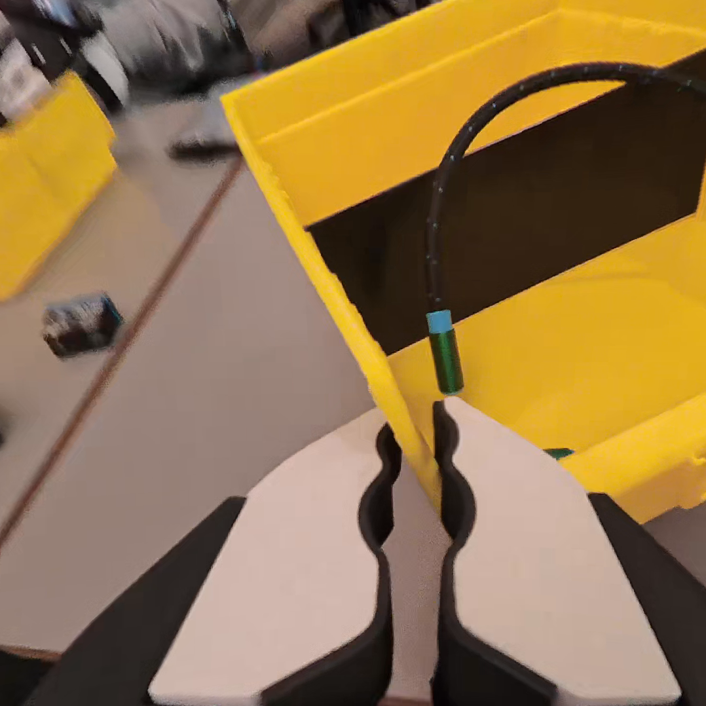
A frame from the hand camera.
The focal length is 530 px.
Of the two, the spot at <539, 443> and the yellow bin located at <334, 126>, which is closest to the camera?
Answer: The spot at <539, 443>.
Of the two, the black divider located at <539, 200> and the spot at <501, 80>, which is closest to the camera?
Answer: The black divider located at <539, 200>.
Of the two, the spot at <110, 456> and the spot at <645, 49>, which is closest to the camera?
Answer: The spot at <645, 49>.
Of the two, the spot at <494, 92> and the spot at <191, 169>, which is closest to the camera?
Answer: The spot at <494, 92>.
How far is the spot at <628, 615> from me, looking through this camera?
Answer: Approximately 63 millimeters.
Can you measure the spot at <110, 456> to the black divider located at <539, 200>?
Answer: Approximately 326 millimeters.
